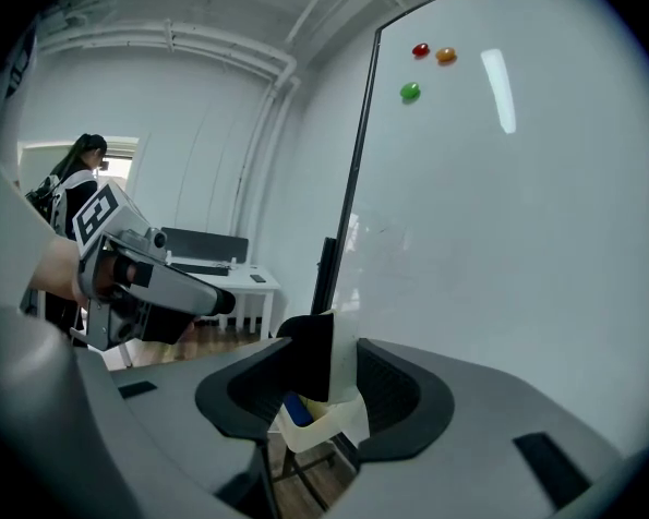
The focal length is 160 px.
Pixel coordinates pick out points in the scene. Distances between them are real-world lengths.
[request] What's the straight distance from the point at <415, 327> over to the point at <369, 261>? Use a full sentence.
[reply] The point at <415, 327> and the point at <369, 261> sit about 9.4 cm from each other.
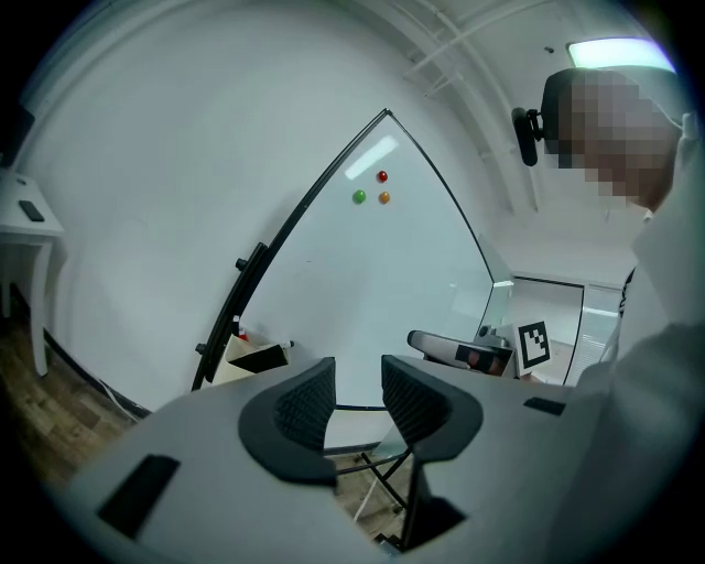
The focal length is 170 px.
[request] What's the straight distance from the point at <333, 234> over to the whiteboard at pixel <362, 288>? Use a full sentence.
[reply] The point at <333, 234> and the whiteboard at pixel <362, 288> sit about 15.3 cm from each other.
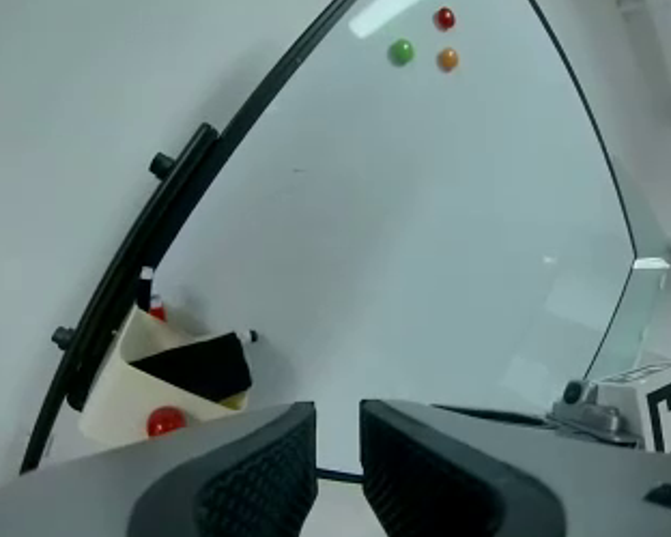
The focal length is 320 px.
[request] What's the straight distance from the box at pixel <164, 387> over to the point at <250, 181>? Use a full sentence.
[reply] The box at pixel <164, 387> and the point at <250, 181> sit about 20.4 cm from each other.
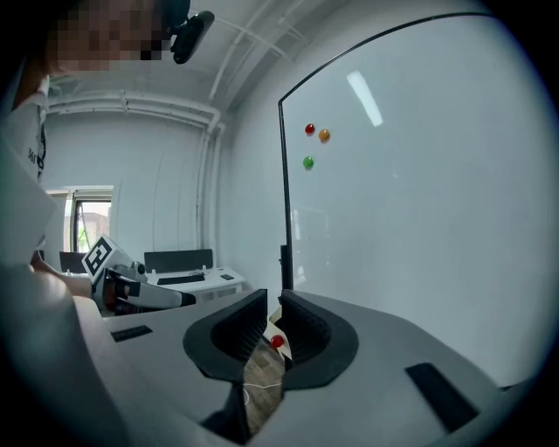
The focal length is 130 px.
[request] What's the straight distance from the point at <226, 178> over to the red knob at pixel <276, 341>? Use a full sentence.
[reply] The point at <226, 178> and the red knob at pixel <276, 341> sit about 193.1 cm from each other.
